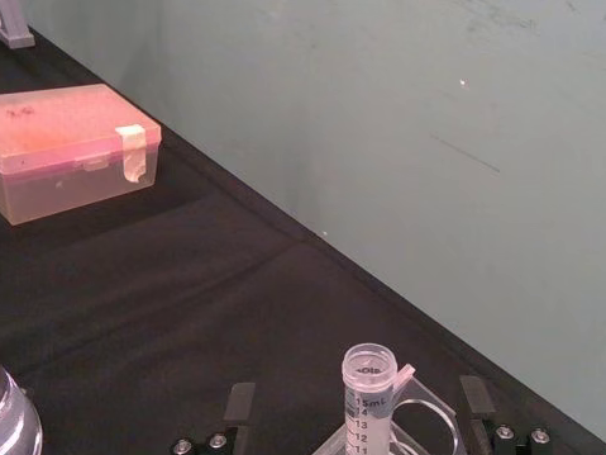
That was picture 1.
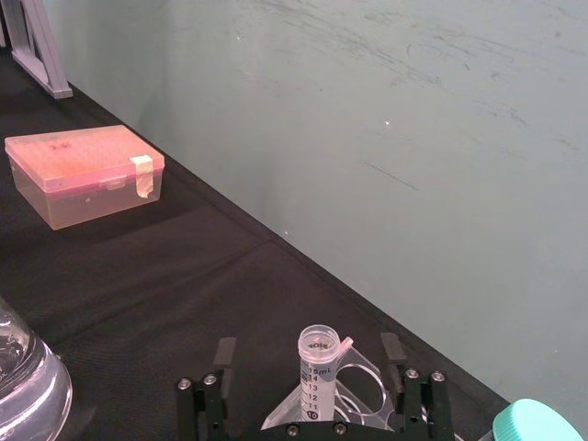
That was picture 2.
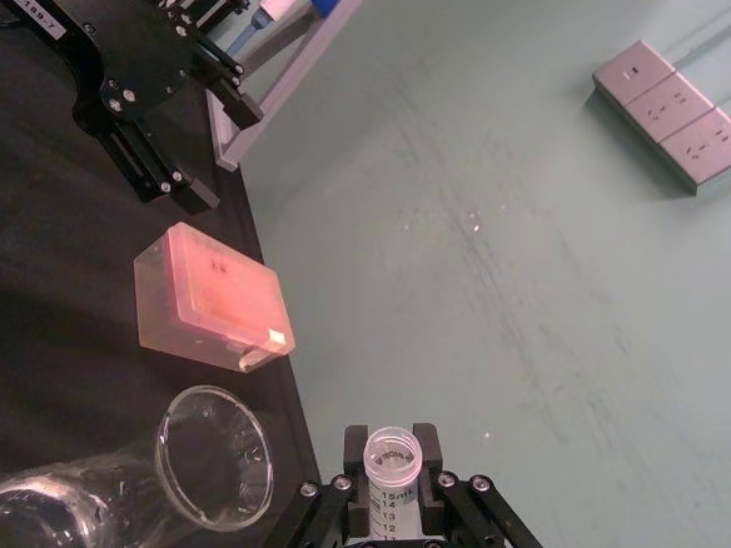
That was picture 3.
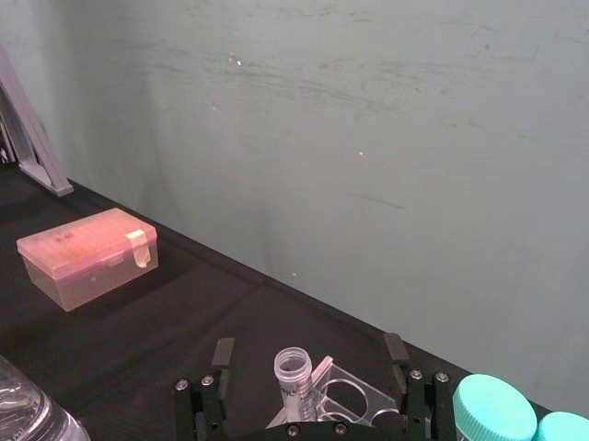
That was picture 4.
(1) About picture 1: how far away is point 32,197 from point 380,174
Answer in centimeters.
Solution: approx 53.9 centimeters
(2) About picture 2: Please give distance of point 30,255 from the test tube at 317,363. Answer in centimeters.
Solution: approx 28.5 centimeters
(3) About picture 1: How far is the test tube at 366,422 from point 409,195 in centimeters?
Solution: Approximately 62.9 centimeters.
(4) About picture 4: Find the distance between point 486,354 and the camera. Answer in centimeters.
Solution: Looks like 71.8 centimeters.
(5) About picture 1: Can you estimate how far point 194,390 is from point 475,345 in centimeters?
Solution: 60.9 centimeters
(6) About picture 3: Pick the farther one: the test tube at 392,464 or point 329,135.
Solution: Point 329,135, it's more distant.
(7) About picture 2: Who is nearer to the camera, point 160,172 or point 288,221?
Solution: The nearer one is point 160,172.
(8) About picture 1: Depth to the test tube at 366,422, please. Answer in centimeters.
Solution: It's about 16.7 centimeters away.
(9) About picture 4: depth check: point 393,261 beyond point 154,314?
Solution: Yep
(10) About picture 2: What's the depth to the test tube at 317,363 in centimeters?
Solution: Estimated at 15.2 centimeters.
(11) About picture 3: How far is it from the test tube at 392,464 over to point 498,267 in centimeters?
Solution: Around 69.7 centimeters.
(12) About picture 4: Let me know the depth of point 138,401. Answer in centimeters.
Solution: It's about 30.2 centimeters away.
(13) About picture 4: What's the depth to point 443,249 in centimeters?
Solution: Maybe 68.1 centimeters.
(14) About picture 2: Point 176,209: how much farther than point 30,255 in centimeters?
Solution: Point 176,209 is 9.2 centimeters farther back.
